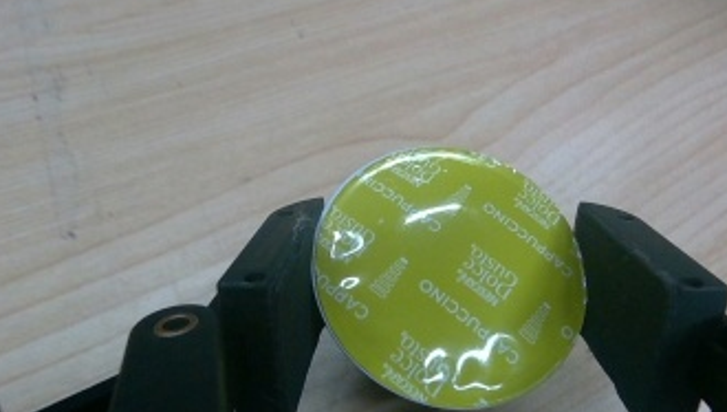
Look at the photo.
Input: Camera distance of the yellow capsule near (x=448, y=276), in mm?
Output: 78mm
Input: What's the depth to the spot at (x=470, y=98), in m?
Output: 0.170m
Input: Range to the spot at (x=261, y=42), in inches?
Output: 7.5in
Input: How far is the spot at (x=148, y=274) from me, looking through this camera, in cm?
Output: 14.3cm
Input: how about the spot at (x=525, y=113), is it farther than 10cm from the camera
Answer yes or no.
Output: yes
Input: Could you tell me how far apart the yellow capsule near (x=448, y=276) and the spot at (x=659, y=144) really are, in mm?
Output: 121mm
